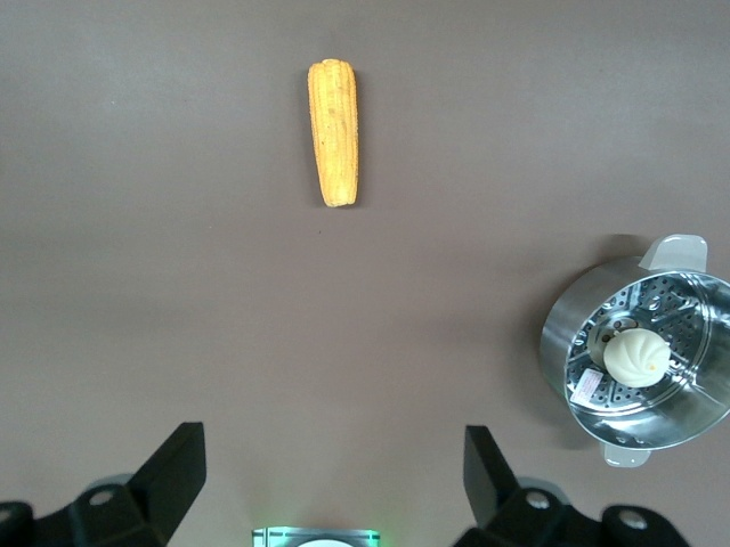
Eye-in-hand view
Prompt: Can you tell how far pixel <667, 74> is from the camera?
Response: 0.507 m

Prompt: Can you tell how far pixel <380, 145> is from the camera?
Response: 0.520 m

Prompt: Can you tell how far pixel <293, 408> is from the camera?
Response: 0.612 m

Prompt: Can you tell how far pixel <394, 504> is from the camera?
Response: 0.662 m

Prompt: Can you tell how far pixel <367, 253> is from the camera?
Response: 0.555 m

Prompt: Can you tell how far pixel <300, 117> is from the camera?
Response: 0.509 m

